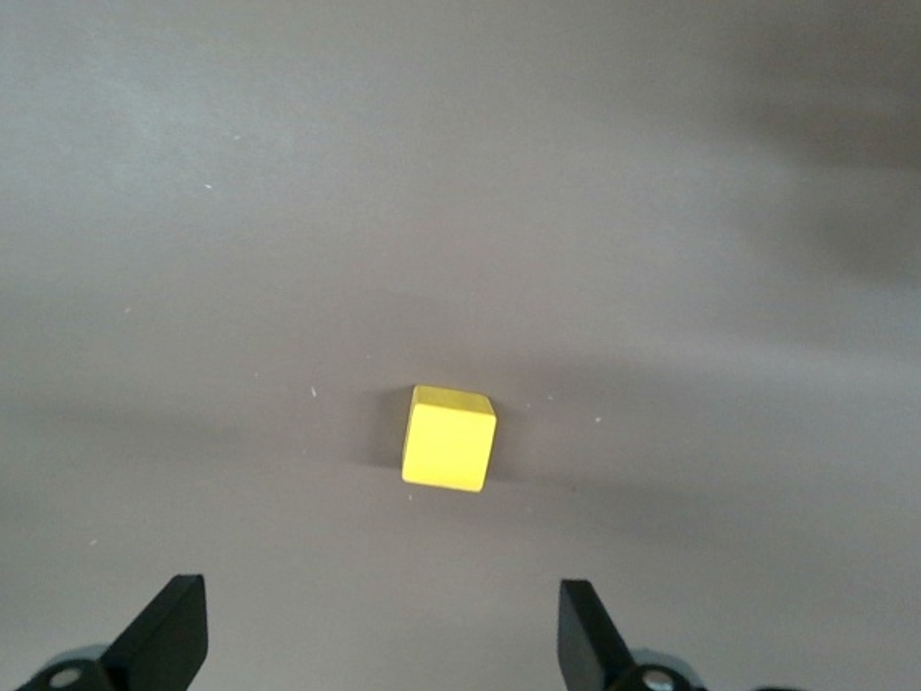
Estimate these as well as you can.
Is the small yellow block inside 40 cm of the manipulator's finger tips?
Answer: Yes
